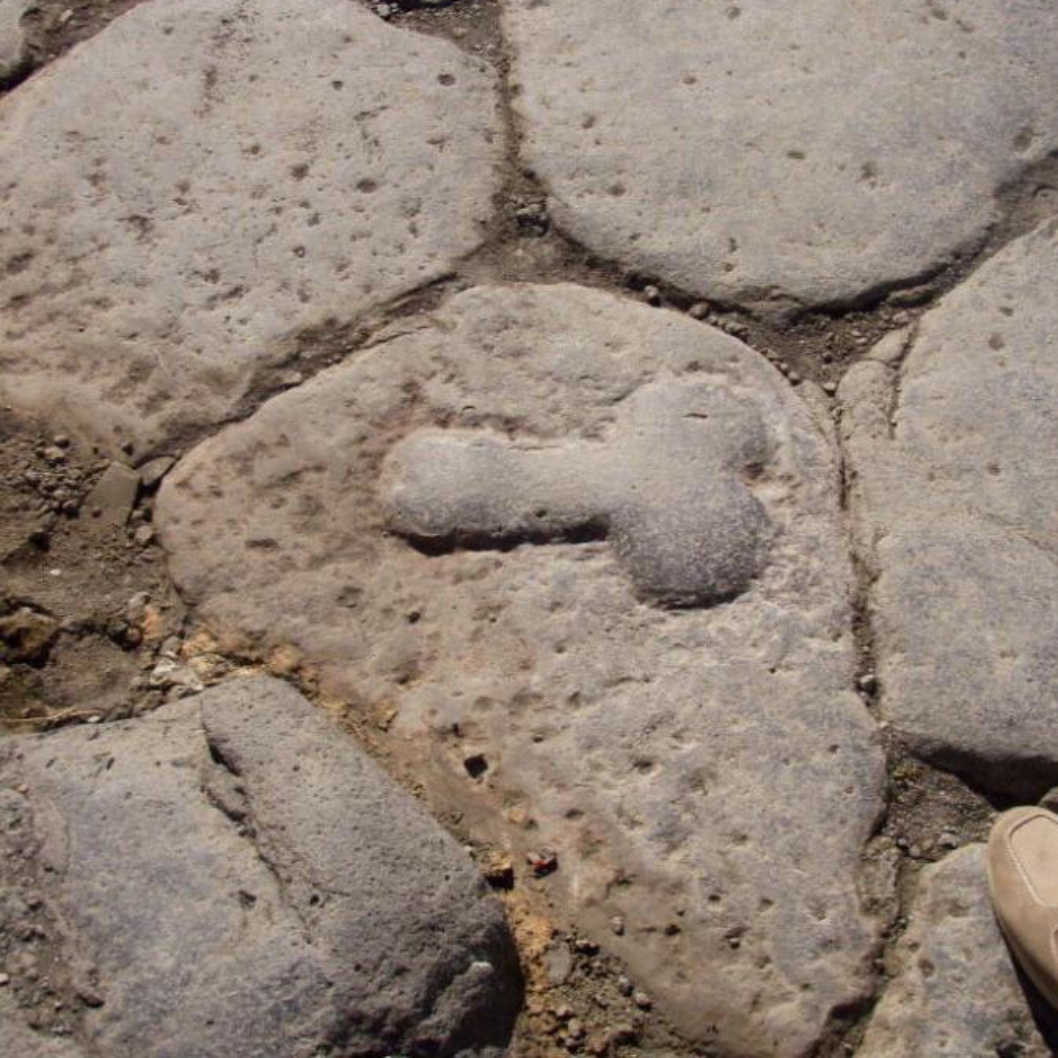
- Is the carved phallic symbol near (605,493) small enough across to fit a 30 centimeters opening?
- yes
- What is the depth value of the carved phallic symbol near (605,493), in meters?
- about 1.796 meters
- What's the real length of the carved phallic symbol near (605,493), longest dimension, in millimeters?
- about 299 millimeters
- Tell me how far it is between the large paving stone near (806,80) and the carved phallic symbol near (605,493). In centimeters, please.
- about 49.2 centimeters
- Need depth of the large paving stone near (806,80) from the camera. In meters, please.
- about 2.067 meters
